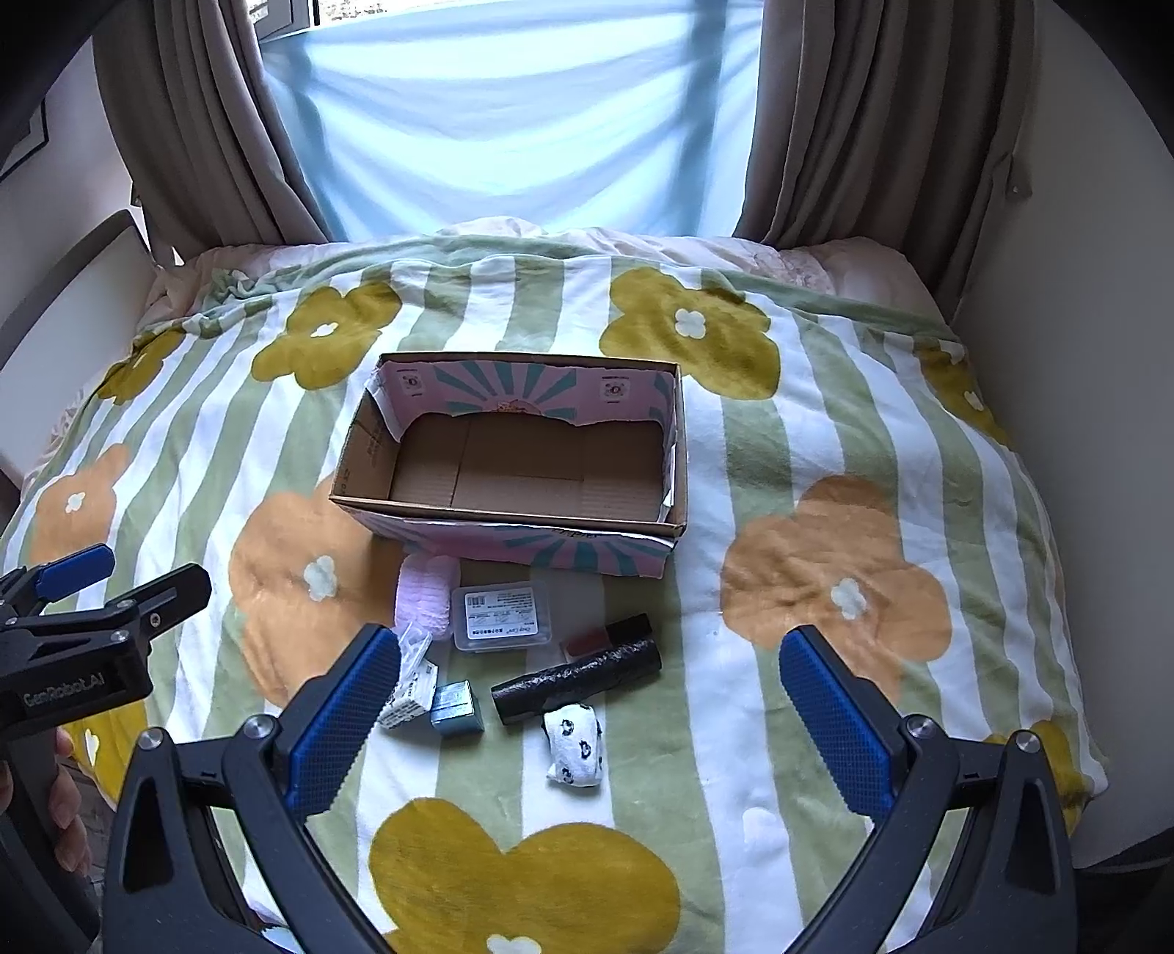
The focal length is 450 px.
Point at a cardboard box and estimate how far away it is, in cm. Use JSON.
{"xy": [515, 459], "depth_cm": 48.9}
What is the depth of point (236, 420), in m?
0.50
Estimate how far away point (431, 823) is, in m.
0.28
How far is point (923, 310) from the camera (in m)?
0.63
